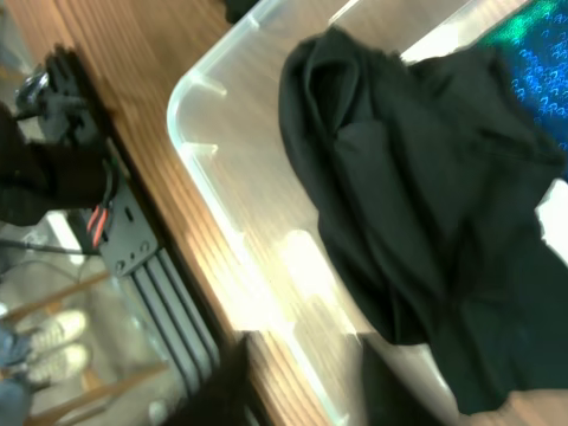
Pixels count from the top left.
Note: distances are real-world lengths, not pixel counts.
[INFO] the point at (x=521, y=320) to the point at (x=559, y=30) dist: 6.8 inches
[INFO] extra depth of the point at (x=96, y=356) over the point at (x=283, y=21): 56.7 inches
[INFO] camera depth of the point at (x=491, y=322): 9.1 inches
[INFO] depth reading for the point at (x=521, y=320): 8.9 inches
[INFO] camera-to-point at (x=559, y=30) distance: 8.3 inches
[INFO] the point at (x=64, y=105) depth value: 15.6 inches
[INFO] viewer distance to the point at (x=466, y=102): 8.0 inches
